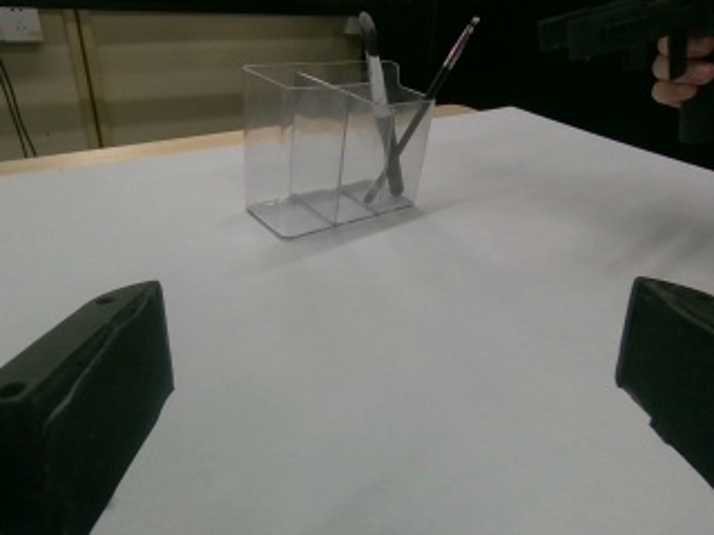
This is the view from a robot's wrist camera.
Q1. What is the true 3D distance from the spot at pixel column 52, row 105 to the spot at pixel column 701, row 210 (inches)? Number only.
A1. 56.0

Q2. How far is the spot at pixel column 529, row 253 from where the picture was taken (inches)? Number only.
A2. 13.7

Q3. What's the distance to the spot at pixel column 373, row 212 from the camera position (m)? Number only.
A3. 0.364

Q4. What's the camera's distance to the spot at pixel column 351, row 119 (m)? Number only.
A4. 0.307

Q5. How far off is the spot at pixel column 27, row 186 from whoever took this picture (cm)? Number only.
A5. 35.1

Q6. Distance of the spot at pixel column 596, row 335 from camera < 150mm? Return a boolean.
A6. false

